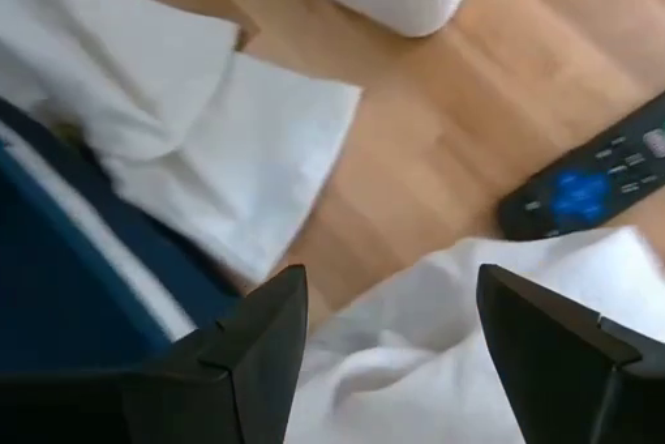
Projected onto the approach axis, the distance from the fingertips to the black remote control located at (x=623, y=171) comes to 117 millimetres.
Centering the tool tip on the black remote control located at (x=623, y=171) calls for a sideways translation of 126 millimetres right.
